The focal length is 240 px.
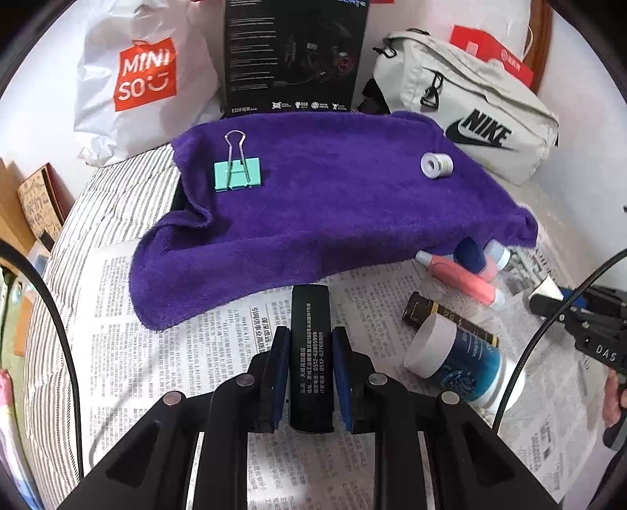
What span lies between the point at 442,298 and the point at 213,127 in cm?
28.6

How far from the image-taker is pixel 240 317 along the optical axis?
140 millimetres

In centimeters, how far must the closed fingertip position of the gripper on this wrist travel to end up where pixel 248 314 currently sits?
4.0

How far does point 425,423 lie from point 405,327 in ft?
0.288

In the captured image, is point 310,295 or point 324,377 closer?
point 324,377

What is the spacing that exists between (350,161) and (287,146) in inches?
2.96

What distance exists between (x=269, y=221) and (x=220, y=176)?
0.068 metres

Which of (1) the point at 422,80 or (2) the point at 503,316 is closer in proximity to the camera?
(2) the point at 503,316

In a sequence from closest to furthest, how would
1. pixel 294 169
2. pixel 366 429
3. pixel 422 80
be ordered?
pixel 366 429 < pixel 294 169 < pixel 422 80

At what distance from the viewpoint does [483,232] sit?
166mm

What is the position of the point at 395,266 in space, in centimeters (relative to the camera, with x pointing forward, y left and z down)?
(17.0, -6.3, -0.5)

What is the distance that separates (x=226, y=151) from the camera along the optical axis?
0.760ft

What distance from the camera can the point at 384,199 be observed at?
20.7cm

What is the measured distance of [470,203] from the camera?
224 mm

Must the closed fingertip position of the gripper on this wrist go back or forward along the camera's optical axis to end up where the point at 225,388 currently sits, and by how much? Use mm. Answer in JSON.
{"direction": "back", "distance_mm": 61}

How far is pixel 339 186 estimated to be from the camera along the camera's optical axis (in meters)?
0.212

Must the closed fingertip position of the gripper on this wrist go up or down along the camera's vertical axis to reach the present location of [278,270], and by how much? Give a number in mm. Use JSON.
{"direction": "up", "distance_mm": 36}

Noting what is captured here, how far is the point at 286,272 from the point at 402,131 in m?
0.279

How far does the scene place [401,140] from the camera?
0.922ft

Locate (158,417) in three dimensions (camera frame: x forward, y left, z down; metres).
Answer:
(0.052, 0.046, 0.043)

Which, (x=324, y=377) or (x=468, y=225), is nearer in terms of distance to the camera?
(x=324, y=377)

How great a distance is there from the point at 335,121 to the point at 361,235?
0.205 meters

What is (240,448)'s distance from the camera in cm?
4.8

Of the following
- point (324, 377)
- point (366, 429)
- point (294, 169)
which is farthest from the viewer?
point (294, 169)

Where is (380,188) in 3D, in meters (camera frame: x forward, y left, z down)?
(0.218, -0.069, -0.083)

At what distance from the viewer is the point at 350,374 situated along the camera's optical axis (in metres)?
0.079

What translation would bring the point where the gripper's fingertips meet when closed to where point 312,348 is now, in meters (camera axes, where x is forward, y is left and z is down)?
(-0.019, -0.002, 0.001)
